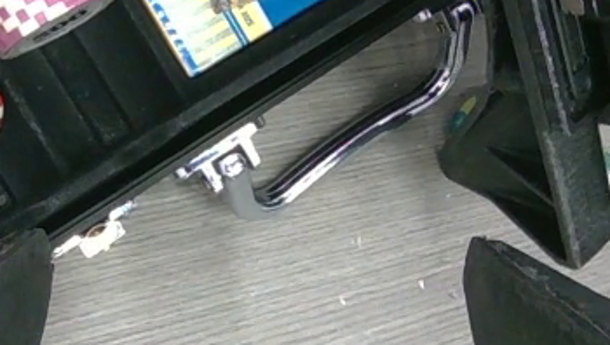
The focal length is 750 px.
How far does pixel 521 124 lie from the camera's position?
243mm

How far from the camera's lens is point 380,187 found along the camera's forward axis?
0.960 feet

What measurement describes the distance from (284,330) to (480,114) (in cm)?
10.3

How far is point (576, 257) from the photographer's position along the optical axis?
235 mm

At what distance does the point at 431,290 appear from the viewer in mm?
300

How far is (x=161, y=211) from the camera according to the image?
259 millimetres

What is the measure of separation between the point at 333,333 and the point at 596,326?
0.191 meters

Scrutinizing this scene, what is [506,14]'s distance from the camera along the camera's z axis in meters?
0.200

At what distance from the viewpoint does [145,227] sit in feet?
0.841

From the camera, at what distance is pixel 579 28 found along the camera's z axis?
7.83 inches

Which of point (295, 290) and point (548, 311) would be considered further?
point (295, 290)

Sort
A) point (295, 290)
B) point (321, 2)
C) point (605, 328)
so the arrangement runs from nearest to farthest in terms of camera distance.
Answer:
point (605, 328) → point (321, 2) → point (295, 290)

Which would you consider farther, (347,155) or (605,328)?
(347,155)

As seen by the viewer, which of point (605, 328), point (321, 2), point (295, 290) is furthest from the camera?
point (295, 290)

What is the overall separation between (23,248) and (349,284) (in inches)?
6.69

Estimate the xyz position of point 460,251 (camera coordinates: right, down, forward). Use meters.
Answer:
(0.062, 0.032, 0.306)

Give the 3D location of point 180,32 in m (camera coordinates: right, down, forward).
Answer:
(-0.039, -0.044, 0.234)

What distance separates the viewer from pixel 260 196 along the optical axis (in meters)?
0.269

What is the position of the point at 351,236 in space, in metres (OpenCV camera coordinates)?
(0.017, 0.024, 0.287)

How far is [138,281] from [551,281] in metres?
0.168

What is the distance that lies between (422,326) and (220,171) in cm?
11.2

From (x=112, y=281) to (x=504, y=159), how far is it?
0.453 feet
